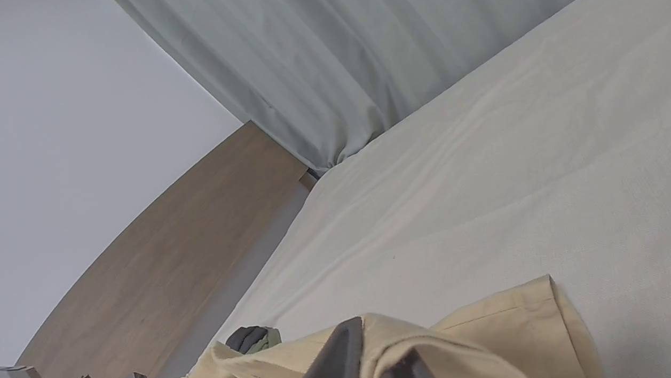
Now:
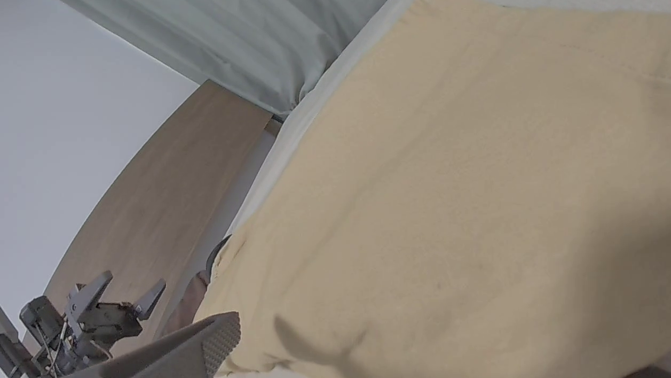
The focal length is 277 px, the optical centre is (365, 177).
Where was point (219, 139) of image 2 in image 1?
[251, 187]
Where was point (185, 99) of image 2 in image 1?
[224, 138]
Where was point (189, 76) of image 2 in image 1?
[232, 112]
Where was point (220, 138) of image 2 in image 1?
[253, 186]
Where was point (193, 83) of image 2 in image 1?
[235, 120]
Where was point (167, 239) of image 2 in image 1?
[185, 283]
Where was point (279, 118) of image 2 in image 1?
[315, 174]
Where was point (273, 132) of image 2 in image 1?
[307, 186]
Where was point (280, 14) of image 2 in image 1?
[334, 78]
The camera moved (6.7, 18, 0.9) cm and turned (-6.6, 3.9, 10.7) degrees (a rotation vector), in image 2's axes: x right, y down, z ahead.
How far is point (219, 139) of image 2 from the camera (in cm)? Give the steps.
In image 1: (251, 187)
Lens distortion: too large to triangulate
Depth by eye ≈ 114.0 cm
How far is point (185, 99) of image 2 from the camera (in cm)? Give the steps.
In image 1: (224, 138)
Lens distortion: too large to triangulate
Depth by eye ≈ 117.4 cm
